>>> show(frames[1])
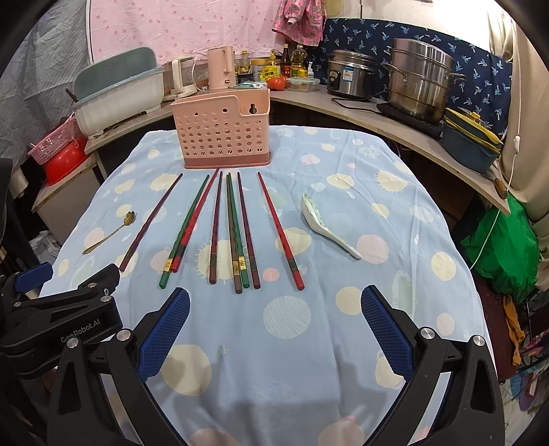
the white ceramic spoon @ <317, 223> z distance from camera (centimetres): 28.0
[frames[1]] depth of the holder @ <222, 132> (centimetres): 35.7
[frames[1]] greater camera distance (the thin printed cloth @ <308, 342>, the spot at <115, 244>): spot at <115, 244>
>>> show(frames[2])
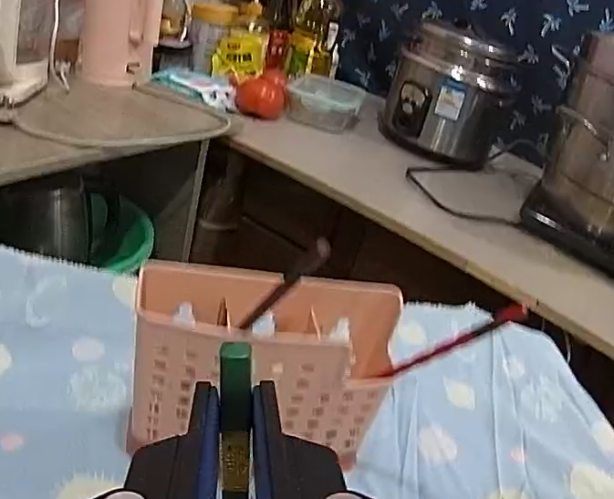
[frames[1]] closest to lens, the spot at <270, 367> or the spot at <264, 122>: spot at <270, 367>
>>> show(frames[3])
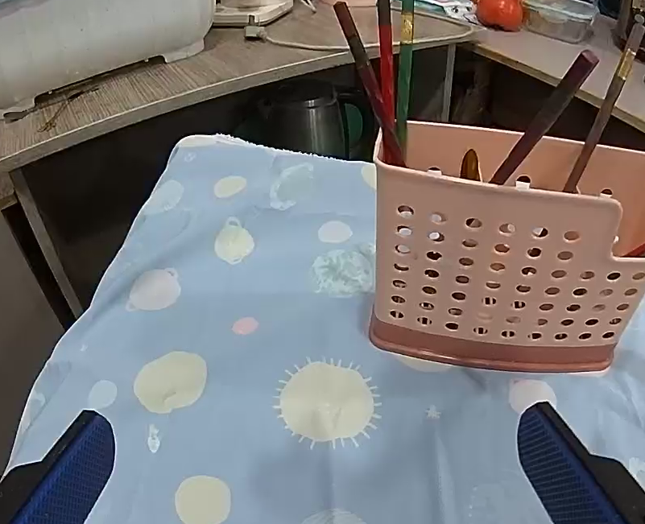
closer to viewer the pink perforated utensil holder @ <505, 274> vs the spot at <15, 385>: pink perforated utensil holder @ <505, 274>
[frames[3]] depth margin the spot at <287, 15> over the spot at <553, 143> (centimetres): 55.8
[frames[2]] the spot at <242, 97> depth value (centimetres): 106.3
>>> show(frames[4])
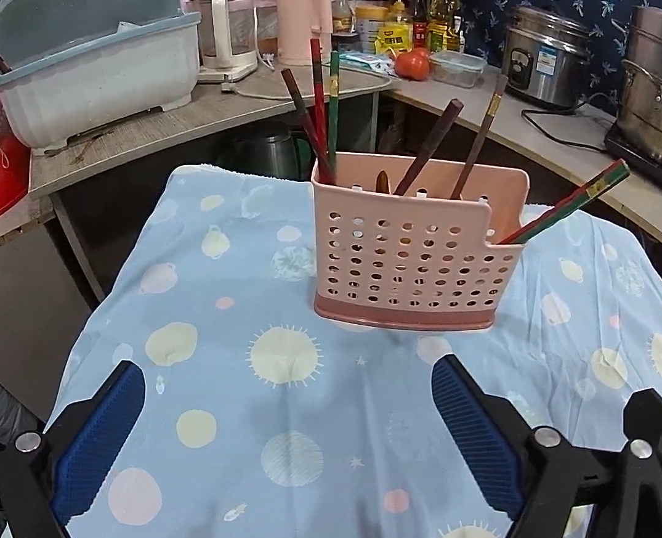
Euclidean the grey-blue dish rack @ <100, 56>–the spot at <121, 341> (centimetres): 48.3
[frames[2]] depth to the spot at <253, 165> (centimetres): 110.7
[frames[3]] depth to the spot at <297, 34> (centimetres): 73.4
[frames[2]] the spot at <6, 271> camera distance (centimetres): 51.5
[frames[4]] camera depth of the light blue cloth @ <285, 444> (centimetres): 27.4
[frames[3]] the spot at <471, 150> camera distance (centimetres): 29.5
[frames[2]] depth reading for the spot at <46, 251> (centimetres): 90.0
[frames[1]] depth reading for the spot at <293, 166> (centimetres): 40.3
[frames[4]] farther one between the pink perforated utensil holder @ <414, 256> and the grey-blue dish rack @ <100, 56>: grey-blue dish rack
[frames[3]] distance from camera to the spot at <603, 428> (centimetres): 28.1
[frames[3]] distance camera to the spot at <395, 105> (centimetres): 28.8
